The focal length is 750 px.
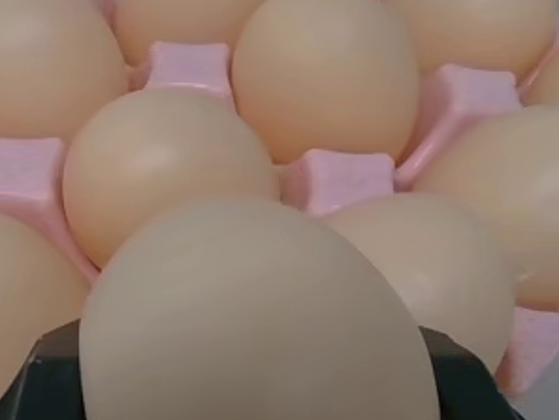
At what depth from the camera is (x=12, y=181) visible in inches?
5.12

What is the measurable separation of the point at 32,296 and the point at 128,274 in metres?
0.044

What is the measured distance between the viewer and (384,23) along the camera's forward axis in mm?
160

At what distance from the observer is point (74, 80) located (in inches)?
5.89

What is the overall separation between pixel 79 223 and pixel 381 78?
0.223 feet

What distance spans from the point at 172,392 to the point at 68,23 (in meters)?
0.109

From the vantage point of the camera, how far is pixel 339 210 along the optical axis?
0.124 m

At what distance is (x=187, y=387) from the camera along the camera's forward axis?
0.208 ft

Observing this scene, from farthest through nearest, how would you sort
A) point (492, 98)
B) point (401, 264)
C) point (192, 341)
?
point (492, 98), point (401, 264), point (192, 341)

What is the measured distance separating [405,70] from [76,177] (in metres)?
0.074

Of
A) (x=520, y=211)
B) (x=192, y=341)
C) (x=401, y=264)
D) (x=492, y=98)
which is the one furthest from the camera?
(x=492, y=98)

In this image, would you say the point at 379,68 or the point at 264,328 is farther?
the point at 379,68

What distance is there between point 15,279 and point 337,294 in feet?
0.191

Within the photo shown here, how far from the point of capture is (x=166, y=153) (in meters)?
0.124

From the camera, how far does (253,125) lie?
0.503 feet

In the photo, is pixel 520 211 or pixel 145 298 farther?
pixel 520 211

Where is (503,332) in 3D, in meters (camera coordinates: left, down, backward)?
(-0.034, 0.019, -0.120)

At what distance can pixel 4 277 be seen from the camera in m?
0.106

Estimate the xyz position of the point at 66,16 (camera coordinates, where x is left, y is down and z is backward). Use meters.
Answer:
(0.044, -0.040, -0.153)

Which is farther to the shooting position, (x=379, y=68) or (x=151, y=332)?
(x=379, y=68)

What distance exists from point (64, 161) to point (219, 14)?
0.178ft

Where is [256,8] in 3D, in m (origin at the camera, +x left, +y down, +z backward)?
(0.005, -0.042, -0.162)

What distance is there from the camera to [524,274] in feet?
0.446
